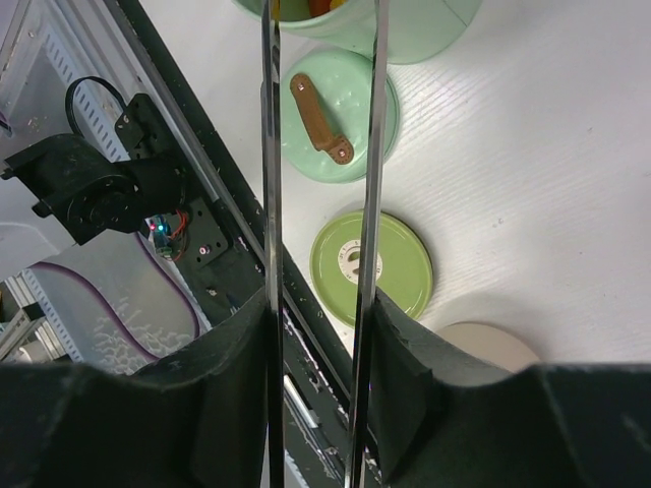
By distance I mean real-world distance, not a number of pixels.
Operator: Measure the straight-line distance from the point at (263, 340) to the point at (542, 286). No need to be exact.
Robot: The distance is about 26 centimeters.
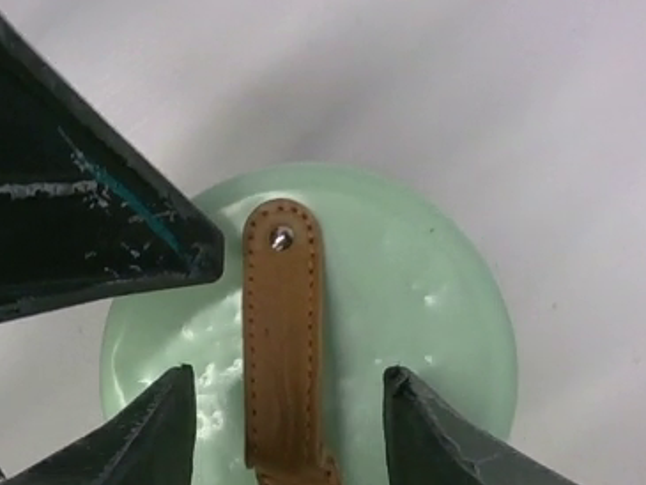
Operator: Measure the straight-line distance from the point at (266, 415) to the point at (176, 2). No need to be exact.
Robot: The distance is about 28 centimeters.
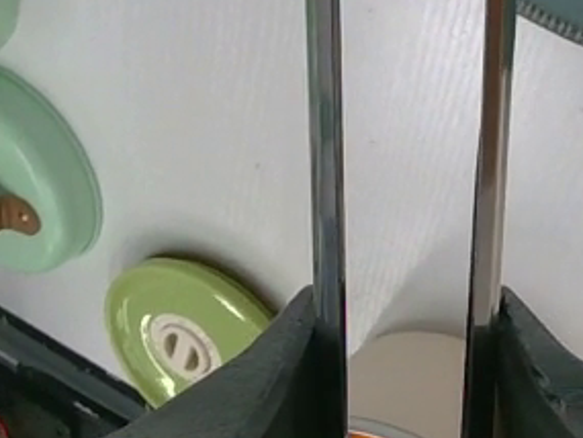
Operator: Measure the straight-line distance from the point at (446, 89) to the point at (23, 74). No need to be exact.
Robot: The distance is about 21 centimeters.
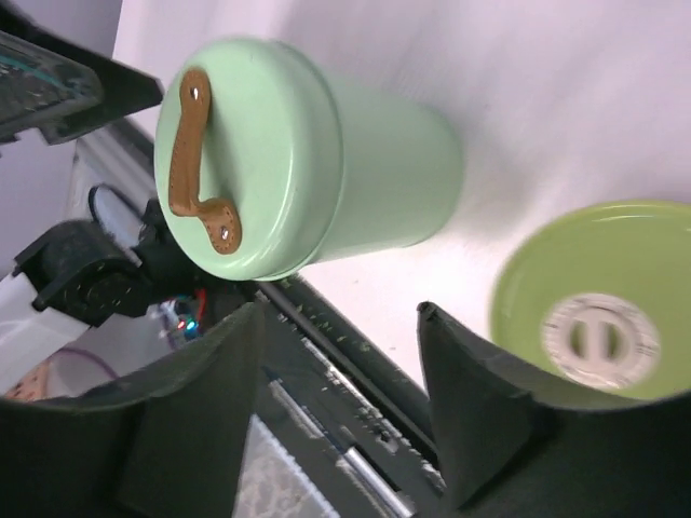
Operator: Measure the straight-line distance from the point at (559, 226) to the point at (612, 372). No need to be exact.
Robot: The distance is about 7 centimeters.
